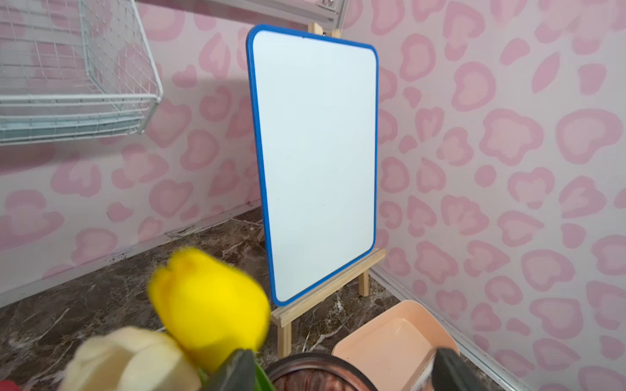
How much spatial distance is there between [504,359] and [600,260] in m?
0.253

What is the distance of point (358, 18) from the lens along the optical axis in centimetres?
55.8

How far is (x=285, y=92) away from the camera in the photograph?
12.55 inches

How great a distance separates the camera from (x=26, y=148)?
361 millimetres

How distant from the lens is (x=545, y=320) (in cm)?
46.7

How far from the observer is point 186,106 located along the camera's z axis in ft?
1.532

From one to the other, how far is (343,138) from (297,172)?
0.088m

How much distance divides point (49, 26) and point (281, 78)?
232 millimetres

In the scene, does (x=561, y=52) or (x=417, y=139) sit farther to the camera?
(x=417, y=139)

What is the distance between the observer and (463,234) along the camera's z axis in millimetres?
526

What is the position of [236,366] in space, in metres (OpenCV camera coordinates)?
(-0.021, 0.045, 0.085)

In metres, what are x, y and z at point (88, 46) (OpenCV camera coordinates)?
(-0.244, -0.154, 0.350)

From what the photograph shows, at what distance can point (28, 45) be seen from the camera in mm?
317

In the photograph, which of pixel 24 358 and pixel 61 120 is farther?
pixel 24 358

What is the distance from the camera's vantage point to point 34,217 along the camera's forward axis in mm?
401

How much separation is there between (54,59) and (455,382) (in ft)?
1.447
